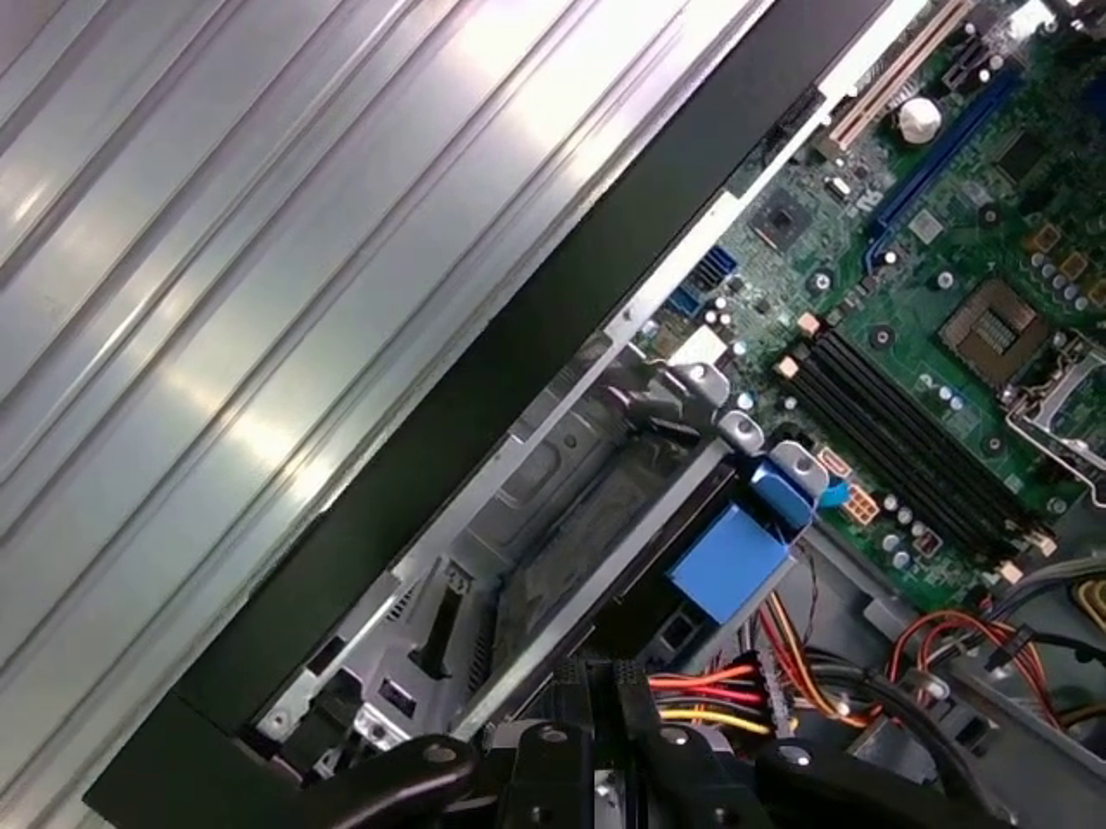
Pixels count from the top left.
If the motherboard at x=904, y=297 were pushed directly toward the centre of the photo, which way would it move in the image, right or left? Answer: Left
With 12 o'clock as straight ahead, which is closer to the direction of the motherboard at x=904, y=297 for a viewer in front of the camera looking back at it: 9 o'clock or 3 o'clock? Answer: 9 o'clock
